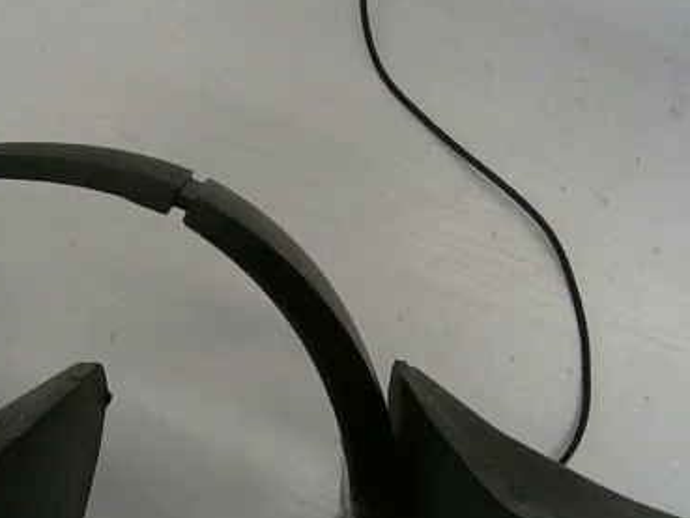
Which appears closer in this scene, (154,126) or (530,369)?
(530,369)

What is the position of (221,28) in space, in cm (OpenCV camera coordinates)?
(-4.9, -8.9, 28.7)

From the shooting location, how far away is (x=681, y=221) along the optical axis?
0.845ft

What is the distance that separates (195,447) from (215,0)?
17.4 cm

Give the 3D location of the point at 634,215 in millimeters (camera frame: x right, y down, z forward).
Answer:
(98, -14, 260)

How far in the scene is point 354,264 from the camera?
27.0 cm

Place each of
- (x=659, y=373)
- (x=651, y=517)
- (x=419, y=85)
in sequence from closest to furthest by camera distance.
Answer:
(x=651, y=517) < (x=659, y=373) < (x=419, y=85)

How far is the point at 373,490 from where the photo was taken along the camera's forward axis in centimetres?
12.4

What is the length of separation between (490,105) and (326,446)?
0.445 ft

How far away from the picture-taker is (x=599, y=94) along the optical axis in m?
0.266

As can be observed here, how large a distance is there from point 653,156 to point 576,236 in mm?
37

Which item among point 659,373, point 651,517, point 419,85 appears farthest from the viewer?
point 419,85

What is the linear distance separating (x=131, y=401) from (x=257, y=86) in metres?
0.130

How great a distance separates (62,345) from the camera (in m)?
0.281

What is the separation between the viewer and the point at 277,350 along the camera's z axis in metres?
0.270

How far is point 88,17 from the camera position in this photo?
0.296 m

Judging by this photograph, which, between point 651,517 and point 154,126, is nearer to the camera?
point 651,517

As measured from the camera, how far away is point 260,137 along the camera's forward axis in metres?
0.280

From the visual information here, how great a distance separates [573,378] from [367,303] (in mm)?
75

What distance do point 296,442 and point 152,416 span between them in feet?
0.187

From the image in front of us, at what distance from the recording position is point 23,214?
29.0 cm

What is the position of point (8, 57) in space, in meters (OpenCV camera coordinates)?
(-0.141, -0.085, 0.299)

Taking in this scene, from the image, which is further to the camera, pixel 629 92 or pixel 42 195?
pixel 42 195
